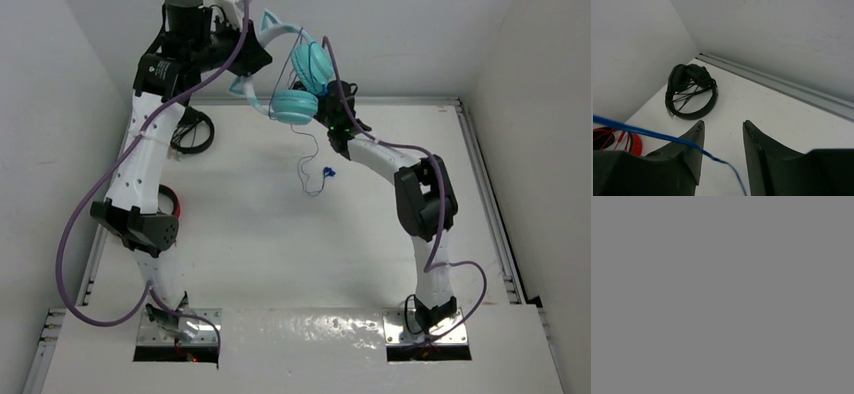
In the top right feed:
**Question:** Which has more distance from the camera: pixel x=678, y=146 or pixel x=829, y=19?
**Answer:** Pixel x=829, y=19, it's more distant.

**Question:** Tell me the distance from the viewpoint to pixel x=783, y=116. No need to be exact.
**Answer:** 38 centimeters or so.

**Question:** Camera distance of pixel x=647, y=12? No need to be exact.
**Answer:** About 58 centimeters from the camera.

